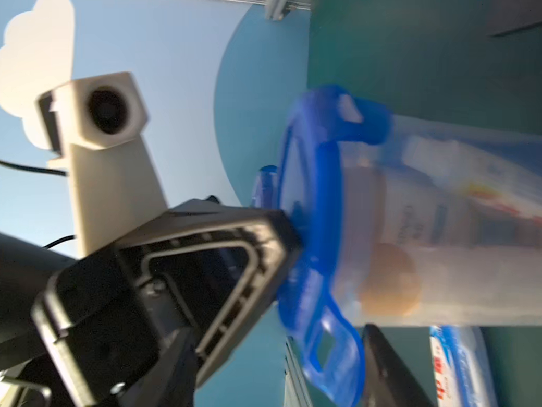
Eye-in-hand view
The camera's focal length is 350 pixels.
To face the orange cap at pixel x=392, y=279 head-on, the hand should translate 38 mm to the right and 4 mm up.
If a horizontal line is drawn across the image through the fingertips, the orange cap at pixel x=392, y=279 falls above it.
